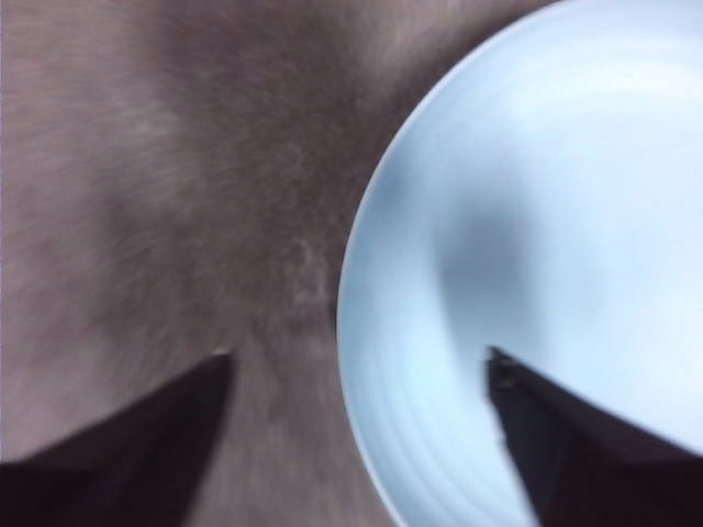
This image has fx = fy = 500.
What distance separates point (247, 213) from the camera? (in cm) 17.5cm
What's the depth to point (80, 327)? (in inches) 6.7in
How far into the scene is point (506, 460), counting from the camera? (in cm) 17.3cm
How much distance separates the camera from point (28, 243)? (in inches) 6.7in
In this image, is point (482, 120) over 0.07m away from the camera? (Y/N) Y
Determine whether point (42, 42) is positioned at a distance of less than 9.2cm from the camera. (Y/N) N
